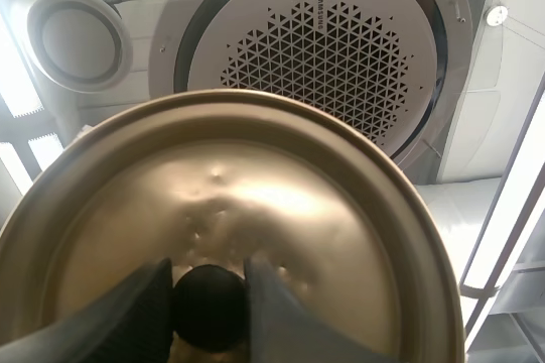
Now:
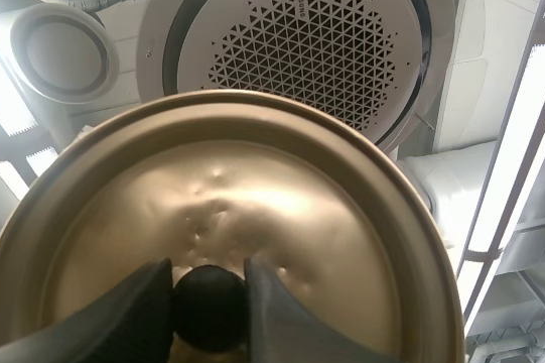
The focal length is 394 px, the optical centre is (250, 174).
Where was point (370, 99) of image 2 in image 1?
[379, 119]
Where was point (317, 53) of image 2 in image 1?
[331, 67]
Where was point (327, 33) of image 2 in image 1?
[343, 48]
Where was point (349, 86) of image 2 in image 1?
[359, 103]
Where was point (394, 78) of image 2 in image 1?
[405, 100]
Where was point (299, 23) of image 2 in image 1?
[316, 35]
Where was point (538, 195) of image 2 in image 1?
[539, 236]
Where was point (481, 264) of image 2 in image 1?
[475, 301]
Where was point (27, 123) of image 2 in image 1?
[34, 106]
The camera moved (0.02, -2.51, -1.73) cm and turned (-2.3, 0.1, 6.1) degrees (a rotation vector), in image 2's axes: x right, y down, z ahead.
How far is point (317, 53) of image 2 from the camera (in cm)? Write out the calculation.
In image 1: (331, 67)
Lens distortion: small
Without the rotation = (331, 67) rotated by (2.3, -0.1, -6.1) degrees = (318, 42)
Shift in y = 42 − 53 = -11 px
Pixels from centre = 42 − 174 = -132 px
Depth = (focal length × move down − pixels from centre × move ahead) / shift = (394 × (-2.51) − (-132) × (-1.73)) / (-11) = (-988.94 − 228.36) / (-11) = -1217.3 / (-11) = 110.7 cm
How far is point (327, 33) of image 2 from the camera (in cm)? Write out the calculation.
In image 1: (343, 48)
Lens distortion: small
Without the rotation = (343, 48) rotated by (2.3, -0.1, -6.1) degrees = (329, 21)
Shift in y = 21 − 33 = -12 px
Pixels from centre = 21 − 174 = -153 px
Depth = (focal length × move down − pixels from centre × move ahead) / shift = (394 × (-2.51) − (-153) × (-1.73)) / (-12) = (-988.94 − 264.69) / (-12) = -1253.63 / (-12) = 104.5 cm
